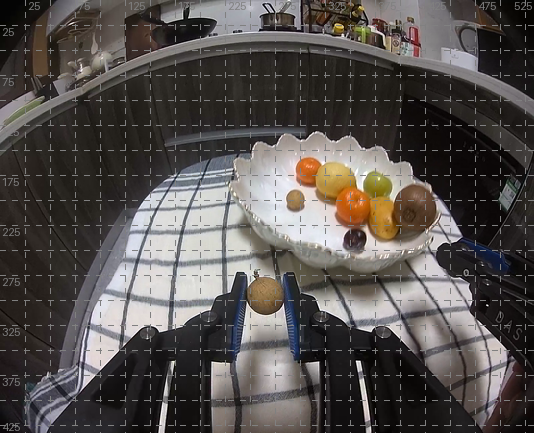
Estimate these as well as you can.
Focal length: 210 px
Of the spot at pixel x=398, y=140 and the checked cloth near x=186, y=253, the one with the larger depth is the spot at pixel x=398, y=140.
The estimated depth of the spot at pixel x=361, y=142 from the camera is 76.8 cm.
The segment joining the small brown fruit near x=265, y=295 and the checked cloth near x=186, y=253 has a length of 16.9 cm.
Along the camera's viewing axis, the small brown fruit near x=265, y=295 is 10.8 cm out.
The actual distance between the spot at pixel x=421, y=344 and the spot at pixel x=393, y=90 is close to 89.3 cm.
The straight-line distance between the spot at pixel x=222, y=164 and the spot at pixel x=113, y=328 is 36.2 cm.
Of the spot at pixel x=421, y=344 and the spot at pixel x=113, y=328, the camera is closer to the spot at pixel x=421, y=344.
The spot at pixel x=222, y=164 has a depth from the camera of 41.5 cm.
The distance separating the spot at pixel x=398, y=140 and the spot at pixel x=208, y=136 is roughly 79.9 cm.
